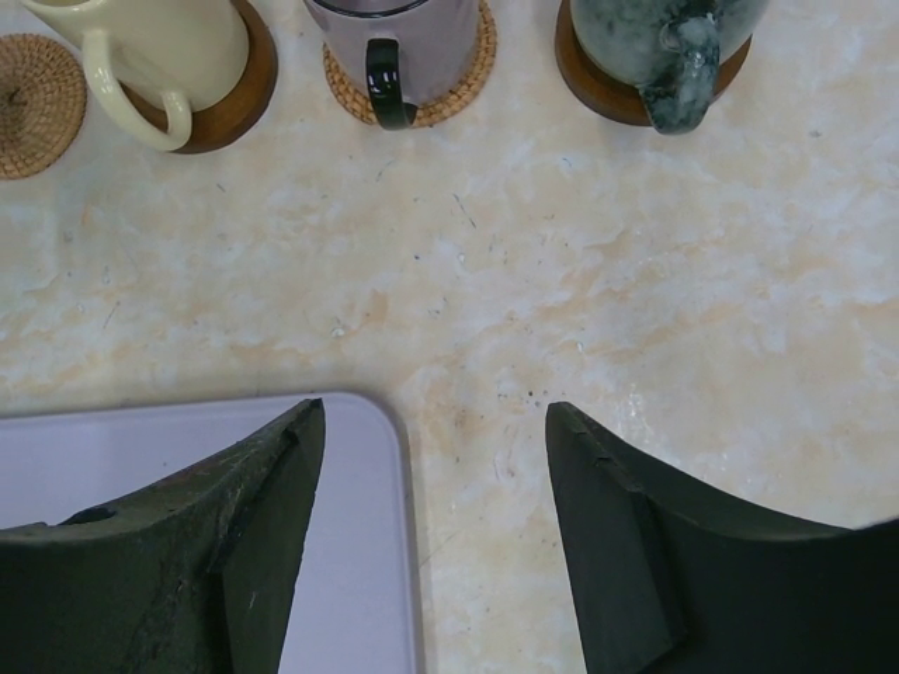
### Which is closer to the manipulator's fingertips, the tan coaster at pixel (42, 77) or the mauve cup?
the mauve cup

